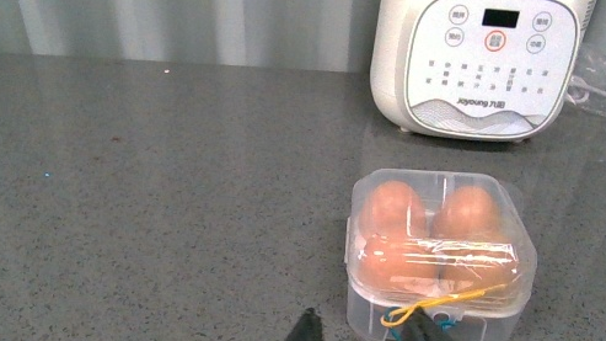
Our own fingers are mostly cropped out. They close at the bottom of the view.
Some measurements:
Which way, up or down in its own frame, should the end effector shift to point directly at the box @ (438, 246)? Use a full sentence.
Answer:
In the tool frame, the vertical direction toward the box @ (438, 246) is down.
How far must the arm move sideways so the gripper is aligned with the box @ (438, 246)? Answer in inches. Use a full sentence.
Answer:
With respect to the gripper tips, the lateral displacement of the box @ (438, 246) is 2.2 inches right.
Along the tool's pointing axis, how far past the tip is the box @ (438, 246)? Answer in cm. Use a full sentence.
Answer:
The remaining forward travel before the fingers are even with the box @ (438, 246) is 14.2 centimetres.
